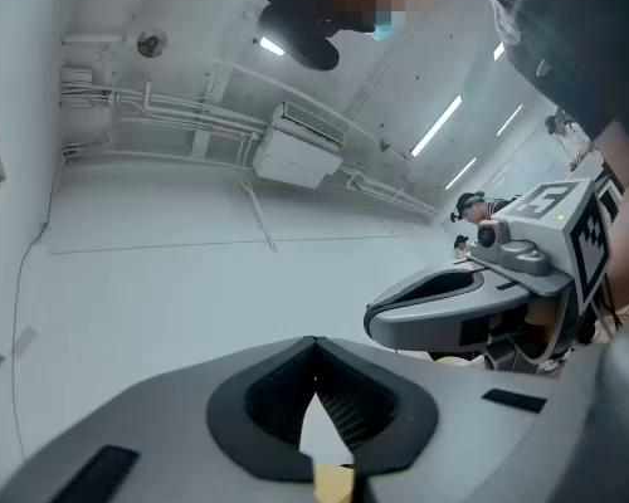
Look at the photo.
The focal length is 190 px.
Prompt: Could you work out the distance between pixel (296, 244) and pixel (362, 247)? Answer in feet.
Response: 3.4 feet.

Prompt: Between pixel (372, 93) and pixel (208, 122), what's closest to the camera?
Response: Pixel (208, 122).

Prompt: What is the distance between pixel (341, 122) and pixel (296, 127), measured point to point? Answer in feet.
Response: 3.5 feet.

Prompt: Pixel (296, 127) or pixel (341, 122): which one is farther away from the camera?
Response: Pixel (341, 122).

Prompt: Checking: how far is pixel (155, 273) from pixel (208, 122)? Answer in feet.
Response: 4.4 feet.

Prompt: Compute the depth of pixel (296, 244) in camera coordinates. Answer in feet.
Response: 5.9 feet.

